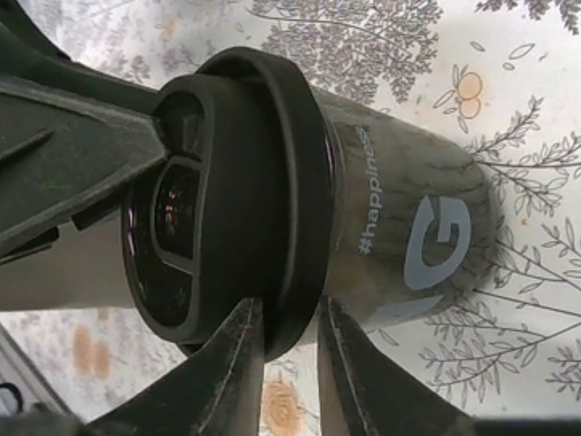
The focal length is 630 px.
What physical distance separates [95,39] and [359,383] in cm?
47.9

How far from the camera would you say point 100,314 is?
18.61 inches

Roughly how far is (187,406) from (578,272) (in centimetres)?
14.8

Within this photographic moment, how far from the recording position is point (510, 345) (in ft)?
0.68

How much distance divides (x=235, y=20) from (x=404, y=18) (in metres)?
0.12

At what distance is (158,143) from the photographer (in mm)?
174

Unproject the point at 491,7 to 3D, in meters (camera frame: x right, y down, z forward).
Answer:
(0.070, -0.073, 0.220)

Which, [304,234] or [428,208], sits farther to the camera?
[428,208]

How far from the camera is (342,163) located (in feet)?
0.52

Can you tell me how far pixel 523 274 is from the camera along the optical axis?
0.672ft

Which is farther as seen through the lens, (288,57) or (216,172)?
(288,57)

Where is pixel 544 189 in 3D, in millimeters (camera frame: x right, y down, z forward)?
(81, -9, 201)

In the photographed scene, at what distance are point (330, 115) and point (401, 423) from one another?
0.11m

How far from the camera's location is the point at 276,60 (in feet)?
0.53

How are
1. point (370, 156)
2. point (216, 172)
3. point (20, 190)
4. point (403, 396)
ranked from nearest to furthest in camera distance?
point (403, 396), point (216, 172), point (370, 156), point (20, 190)

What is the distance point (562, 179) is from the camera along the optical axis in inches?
7.73

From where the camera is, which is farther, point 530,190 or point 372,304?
point 530,190

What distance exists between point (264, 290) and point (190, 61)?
0.26 metres

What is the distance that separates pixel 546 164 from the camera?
0.20m

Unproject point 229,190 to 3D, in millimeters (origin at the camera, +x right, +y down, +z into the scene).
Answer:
(-14, -6, 146)

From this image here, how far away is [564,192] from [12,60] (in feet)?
0.65

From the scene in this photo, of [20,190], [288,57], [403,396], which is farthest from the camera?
[288,57]

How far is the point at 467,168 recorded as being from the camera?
0.21 metres
